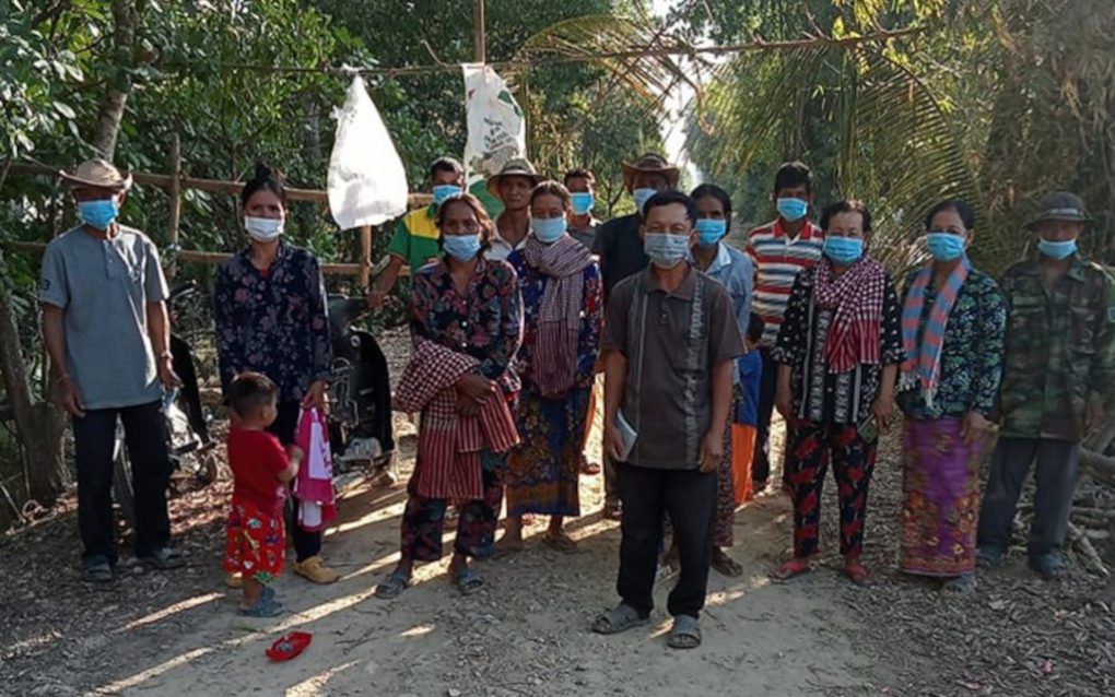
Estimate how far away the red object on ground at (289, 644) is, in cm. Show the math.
Edge pixels: (269, 659), (311, 632)
True span ≈ 18.2 cm
Apparent span = sqrt((311 - 269)^2 + (659 - 632)^2) = 50 px
Focal length ≈ 960 px
Distance from the camera = focal length * true span / apparent span = 960 * 18.2 / 50 = 349.4 cm
